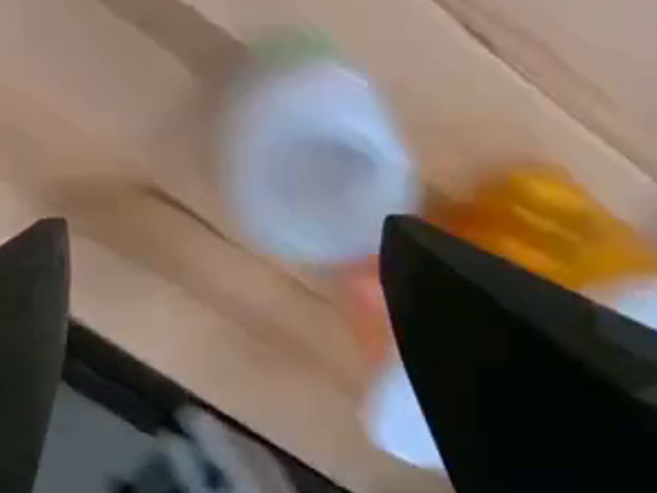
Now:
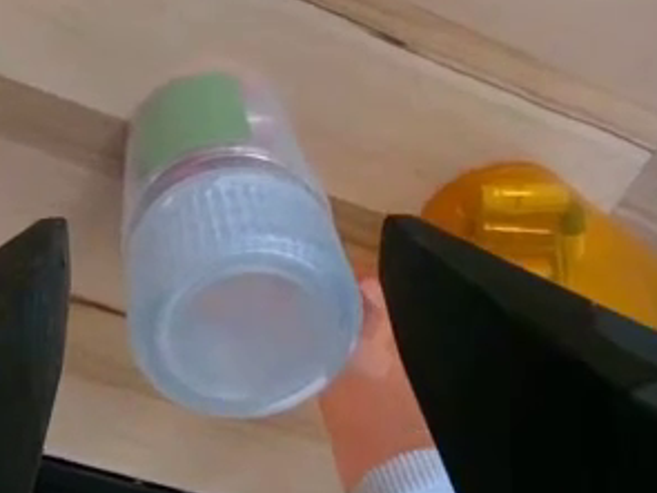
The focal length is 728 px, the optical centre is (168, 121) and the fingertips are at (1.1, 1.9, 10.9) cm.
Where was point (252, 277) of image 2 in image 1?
[321, 143]
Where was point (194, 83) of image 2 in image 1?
[303, 41]
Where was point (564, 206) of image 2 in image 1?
[585, 212]
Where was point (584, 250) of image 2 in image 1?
[594, 253]
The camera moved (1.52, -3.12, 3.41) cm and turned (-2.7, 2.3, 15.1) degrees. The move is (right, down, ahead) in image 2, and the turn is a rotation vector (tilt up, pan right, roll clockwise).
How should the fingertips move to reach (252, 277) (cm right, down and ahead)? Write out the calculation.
Same point in image 1: (321, 143)
Lens distortion: small
Without the rotation = (321, 143) rotated by (2.7, -2.3, -15.1) degrees = (287, 73)
Parallax in y = 73 − 277 = -204 px
Pixels from centre = 73 − 121 = -48 px
Depth = (focal length × move down − pixels from centre × move ahead) ÷ parallax = (728 × (-3.12) − (-48) × 3.41) ÷ (-204) = (-2271.36 − (-163.68)) ÷ (-204) = -2107.68 ÷ (-204) = 10.3 cm
Right of the camera = (x − centre x) × depth ÷ focal length = (252 − 168) × 10.3 ÷ 728 = 1.2 cm
Down from the camera = (y − centre y) × depth ÷ focal length = (277 − 121) × 10.3 ÷ 728 = 2.2 cm
From the fingertips = (right, down, depth) − fingertips = (1.2, 2.2, 10.3) − (1.1, 1.9, 10.9) = (0.1, 0.3, -0.6) cm
If I closed now, would that point be between the fingertips? yes
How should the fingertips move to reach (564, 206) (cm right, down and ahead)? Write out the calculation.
Same point in image 1: (585, 212)
Lens distortion: small
Without the rotation = (585, 212) rotated by (2.7, -2.3, -15.1) degrees = (551, 71)
Parallax in y = 71 − 206 = -135 px
Pixels from centre = 71 − 121 = -50 px
Depth = (focal length × move down − pixels from centre × move ahead) ÷ parallax = (728 × (-3.12) − (-50) × 3.41) ÷ (-135) = (-2271.36 − (-170.5)) ÷ (-135) = -2100.86 ÷ (-135) = 15.6 cm
Right of the camera = (x − centre x) × depth ÷ focal length = (564 − 168) × 15.6 ÷ 728 = 8.5 cm
Down from the camera = (y − centre y) × depth ÷ focal length = (206 − 121) × 15.6 ÷ 728 = 1.8 cm
From the fingertips = (right, down, depth) − fingertips = (8.5, 1.8, 15.6) − (1.1, 1.9, 10.9) = (7.4, -0.1, 4.7) cm
If I closed now, would that point be between the fingertips? no
